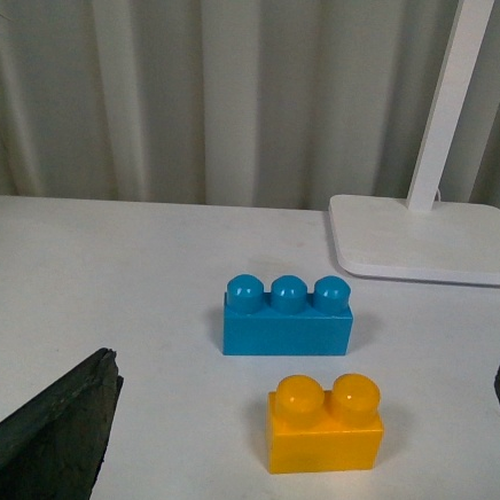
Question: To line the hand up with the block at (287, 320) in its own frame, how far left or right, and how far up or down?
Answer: right: 1.0 centimeters, down: 12.1 centimeters

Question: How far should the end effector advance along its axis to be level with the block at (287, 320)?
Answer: 19.1 centimeters

